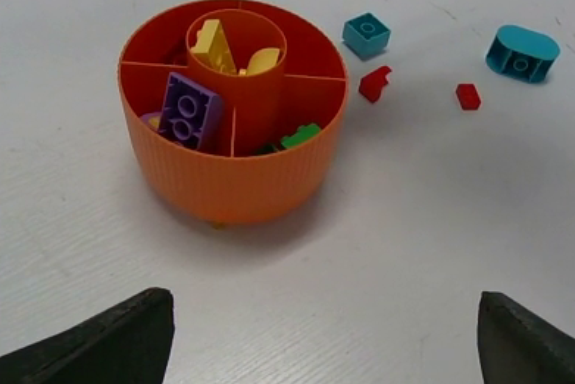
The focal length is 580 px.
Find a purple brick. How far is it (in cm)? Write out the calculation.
Position in the image: (193, 109)
Opposite edges: (164, 102), (218, 126)
Apparent size = sqrt((218 - 164)**2 + (126 - 102)**2) = 59 px
Real size ~ 3.7 cm
Distance = focal length * real size / apparent size = 580 * 3.7 / 59 = 36.4 cm
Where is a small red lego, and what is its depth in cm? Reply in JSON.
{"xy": [466, 94], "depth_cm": 53.4}
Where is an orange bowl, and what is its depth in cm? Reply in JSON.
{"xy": [218, 186], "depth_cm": 36.1}
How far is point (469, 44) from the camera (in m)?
0.59
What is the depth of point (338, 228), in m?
0.44
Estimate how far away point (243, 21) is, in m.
0.38
